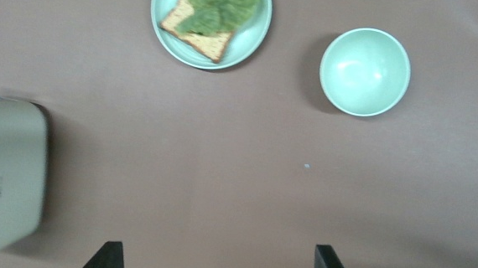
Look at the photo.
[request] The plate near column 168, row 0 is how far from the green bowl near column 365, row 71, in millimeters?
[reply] 354
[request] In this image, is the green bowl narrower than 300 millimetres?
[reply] Yes.
